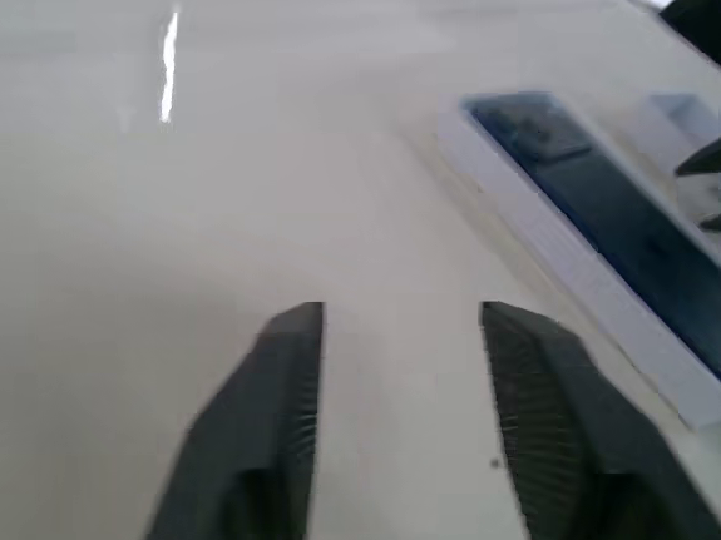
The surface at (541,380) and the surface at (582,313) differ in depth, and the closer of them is the surface at (541,380).
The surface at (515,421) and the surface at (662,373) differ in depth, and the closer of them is the surface at (515,421).
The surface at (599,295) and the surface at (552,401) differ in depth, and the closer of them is the surface at (552,401).
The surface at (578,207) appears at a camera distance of 8.3 inches.
